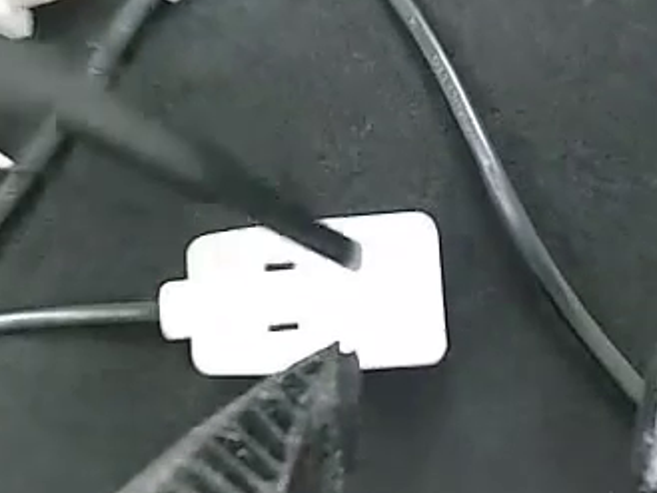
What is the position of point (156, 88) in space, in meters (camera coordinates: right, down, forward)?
(-0.036, -0.034, 0.199)

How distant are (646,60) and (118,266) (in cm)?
12.0

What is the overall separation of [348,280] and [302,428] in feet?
0.224

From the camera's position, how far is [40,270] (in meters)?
0.199

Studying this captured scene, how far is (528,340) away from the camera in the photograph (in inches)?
7.34

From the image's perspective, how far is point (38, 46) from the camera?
0.662 feet

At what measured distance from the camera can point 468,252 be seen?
18.9cm

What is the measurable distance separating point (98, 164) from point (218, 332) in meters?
0.047

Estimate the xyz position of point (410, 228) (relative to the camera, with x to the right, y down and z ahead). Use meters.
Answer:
(0.016, -0.004, 0.177)

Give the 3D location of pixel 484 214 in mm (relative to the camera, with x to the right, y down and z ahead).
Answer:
(33, -7, 190)

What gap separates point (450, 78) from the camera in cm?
19.0

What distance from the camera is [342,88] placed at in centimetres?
19.5

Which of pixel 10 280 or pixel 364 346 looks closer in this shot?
pixel 364 346

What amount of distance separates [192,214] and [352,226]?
0.037 metres

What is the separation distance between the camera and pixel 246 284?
18.2 cm

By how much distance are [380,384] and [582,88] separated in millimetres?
76

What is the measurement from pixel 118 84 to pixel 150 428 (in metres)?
0.073

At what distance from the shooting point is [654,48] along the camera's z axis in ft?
0.617

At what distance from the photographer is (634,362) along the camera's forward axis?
184mm

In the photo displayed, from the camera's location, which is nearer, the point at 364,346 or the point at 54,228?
the point at 364,346
